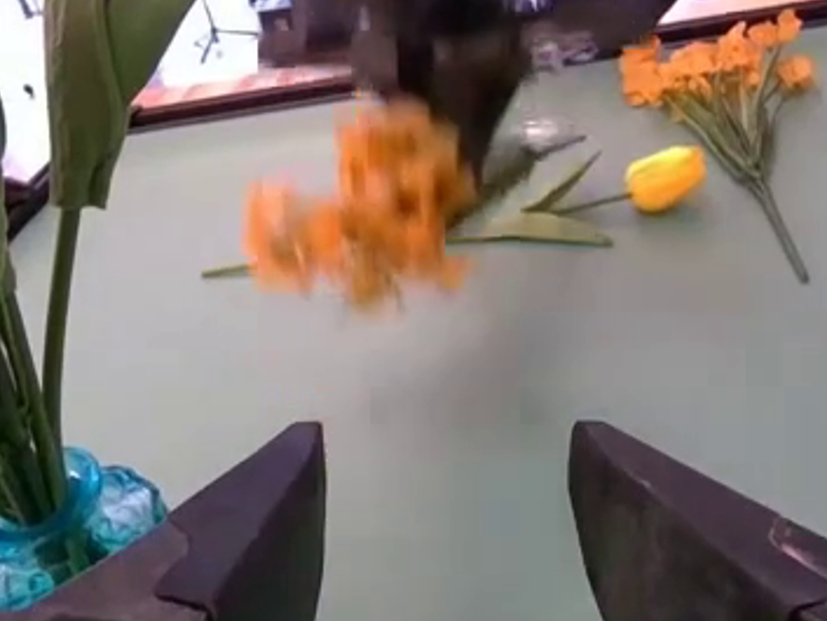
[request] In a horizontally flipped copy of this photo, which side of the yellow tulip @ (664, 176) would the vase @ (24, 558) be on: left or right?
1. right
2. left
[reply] 1
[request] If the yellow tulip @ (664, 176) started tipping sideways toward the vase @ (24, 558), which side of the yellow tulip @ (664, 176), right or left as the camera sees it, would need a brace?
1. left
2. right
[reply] 1
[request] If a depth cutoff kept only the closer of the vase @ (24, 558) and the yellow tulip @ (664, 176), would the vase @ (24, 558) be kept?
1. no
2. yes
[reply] 2
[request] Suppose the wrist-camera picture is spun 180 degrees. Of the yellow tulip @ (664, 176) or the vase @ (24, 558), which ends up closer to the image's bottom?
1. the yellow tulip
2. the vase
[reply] 1
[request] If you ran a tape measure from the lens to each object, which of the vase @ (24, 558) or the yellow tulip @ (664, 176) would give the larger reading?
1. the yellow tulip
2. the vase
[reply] 1
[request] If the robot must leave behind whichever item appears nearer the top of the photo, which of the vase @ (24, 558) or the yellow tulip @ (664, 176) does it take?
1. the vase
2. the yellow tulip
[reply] 1
